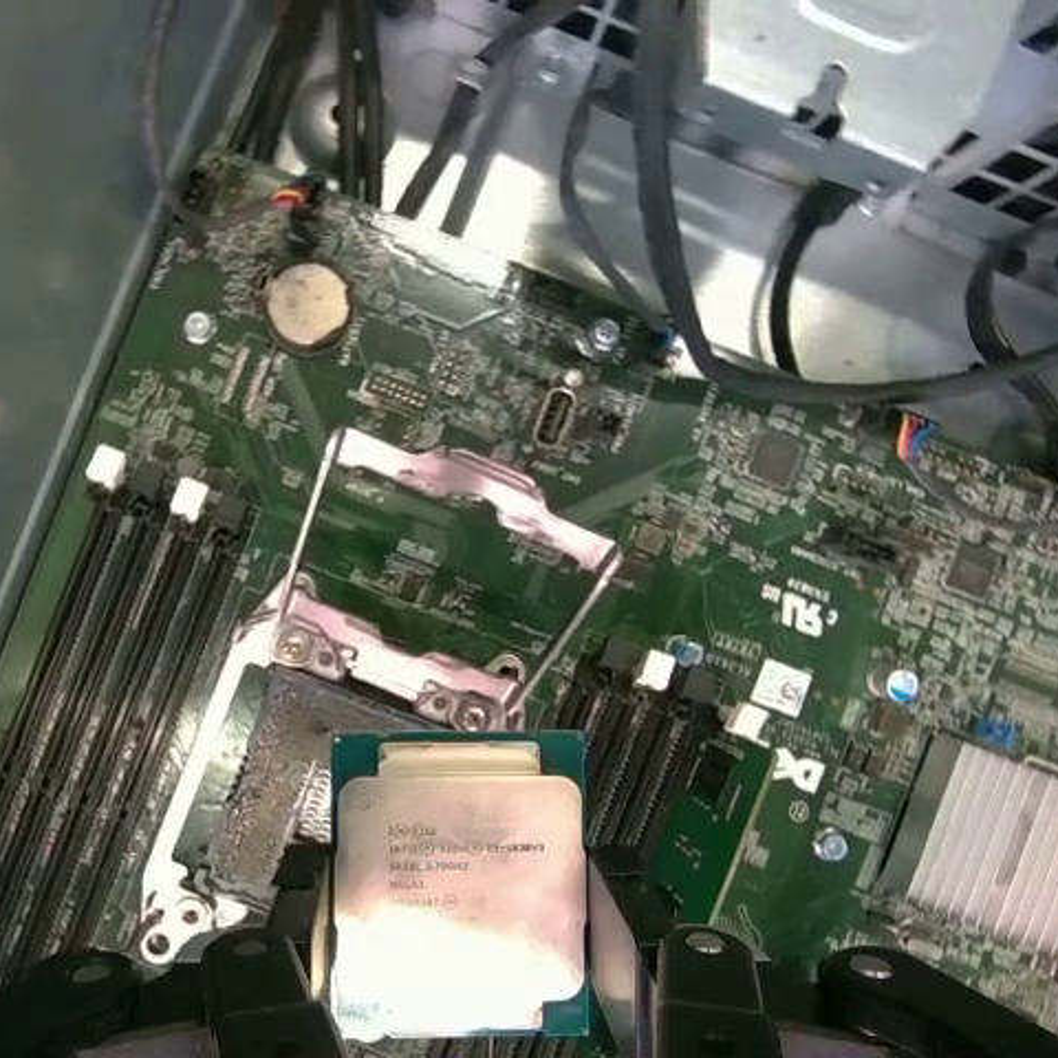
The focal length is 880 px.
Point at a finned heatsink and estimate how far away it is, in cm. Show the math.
Location: (1012, 829)
Edges: (970, 928), (1031, 765)
Apparent size = sqrt((1031 - 970)^2 + (928 - 765)^2) = 174 px
Real size ≈ 4.3 cm
Distance = focal length * real size / apparent size = 880 * 4.3 / 174 = 21.7 cm
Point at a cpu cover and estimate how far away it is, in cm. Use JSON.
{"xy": [477, 479], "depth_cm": 21.5}
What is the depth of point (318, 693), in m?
0.213
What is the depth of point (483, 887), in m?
0.150
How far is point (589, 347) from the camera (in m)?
0.219
